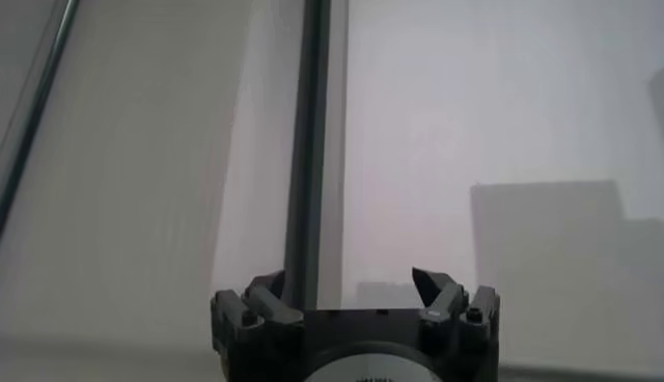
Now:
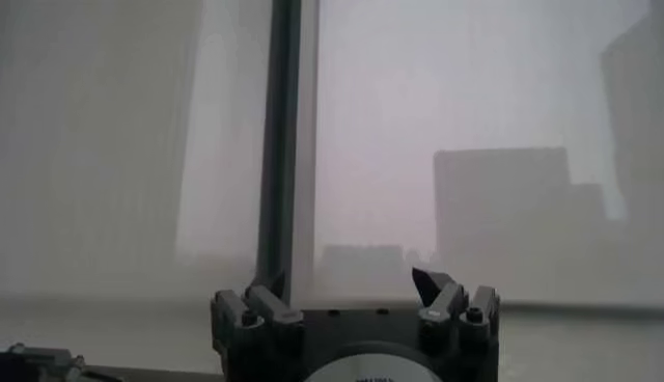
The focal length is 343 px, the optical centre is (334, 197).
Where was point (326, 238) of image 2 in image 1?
[356, 273]
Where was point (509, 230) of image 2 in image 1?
[556, 270]
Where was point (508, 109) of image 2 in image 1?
[549, 137]
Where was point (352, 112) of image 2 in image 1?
[381, 144]
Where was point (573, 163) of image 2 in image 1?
[627, 195]
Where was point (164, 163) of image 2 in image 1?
[195, 196]
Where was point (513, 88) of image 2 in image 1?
[553, 115]
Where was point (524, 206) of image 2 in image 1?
[571, 242]
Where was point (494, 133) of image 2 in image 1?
[534, 163]
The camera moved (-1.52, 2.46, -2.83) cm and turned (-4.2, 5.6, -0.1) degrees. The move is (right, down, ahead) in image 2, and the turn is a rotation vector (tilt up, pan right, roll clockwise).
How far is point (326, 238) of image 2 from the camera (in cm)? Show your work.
Match in image 1: (356, 273)
Lens distortion: small
Corrected for the turn = (356, 273) rotated by (4.2, -5.6, 0.1) degrees = (322, 247)
Disparity in y = 247 - 238 = 9 px, too small to triangulate
Depth ≈ 99.3 cm
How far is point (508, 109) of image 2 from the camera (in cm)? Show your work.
Match in image 1: (549, 137)
Lens distortion: small
Corrected for the turn = (549, 137) rotated by (4.2, -5.6, 0.1) degrees = (508, 115)
Disparity in y = 115 - 109 = 6 px, too small to triangulate
Depth ≈ 101.5 cm
